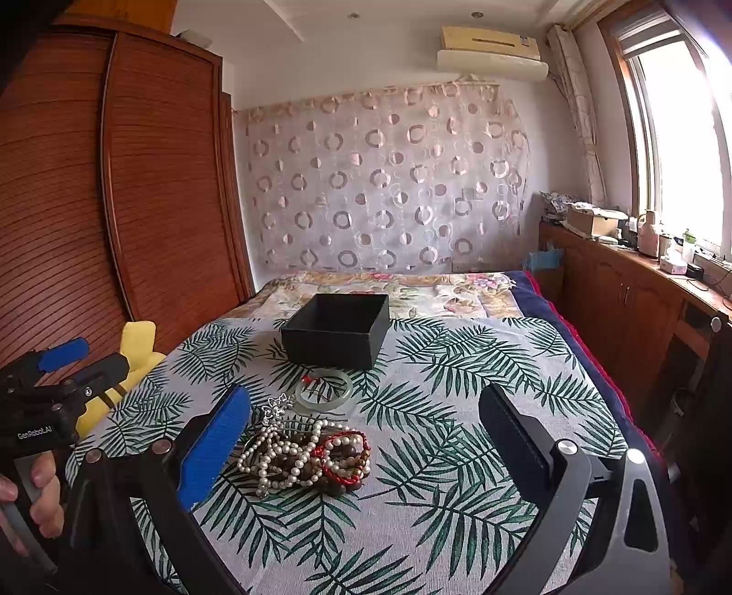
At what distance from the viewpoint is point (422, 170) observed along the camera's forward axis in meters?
1.906

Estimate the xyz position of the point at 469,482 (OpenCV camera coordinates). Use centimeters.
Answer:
(9.1, 15.1, 19.9)

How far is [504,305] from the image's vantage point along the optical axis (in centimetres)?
111.6

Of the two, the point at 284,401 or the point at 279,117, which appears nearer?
the point at 284,401

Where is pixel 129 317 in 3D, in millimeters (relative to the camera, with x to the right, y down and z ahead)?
(-831, 31, 736)

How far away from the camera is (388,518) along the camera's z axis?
0.179 meters

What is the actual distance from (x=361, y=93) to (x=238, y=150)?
115.1 cm

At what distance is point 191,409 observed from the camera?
307 mm

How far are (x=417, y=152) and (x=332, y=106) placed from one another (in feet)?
2.531

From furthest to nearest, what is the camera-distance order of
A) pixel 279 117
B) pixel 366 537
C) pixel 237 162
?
pixel 237 162 > pixel 279 117 > pixel 366 537

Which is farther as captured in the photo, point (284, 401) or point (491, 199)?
point (491, 199)

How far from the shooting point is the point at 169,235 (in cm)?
91.5

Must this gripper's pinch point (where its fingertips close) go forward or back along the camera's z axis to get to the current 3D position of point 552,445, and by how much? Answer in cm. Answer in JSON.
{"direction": "back", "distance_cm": 6.7}

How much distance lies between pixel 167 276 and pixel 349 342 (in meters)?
0.970

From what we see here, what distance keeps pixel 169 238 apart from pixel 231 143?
5.017 ft

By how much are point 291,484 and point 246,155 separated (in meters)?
2.513

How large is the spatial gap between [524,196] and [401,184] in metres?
0.989

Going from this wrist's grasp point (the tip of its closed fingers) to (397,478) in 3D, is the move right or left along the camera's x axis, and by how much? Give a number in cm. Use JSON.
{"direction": "right", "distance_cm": 2.8}

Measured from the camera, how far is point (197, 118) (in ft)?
3.070

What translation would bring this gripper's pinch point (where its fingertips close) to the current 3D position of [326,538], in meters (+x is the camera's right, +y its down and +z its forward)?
(-0.031, 0.143, 0.035)

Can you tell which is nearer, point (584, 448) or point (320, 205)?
point (584, 448)

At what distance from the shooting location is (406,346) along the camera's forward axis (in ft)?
1.350

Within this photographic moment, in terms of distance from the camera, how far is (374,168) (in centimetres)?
195.3

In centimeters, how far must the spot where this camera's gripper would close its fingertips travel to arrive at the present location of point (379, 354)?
27.2

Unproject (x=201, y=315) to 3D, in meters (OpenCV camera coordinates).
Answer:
(-0.748, 0.029, 1.134)

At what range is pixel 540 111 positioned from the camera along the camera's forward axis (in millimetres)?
1490

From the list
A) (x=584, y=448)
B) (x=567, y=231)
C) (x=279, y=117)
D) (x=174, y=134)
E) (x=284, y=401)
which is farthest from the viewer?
(x=279, y=117)
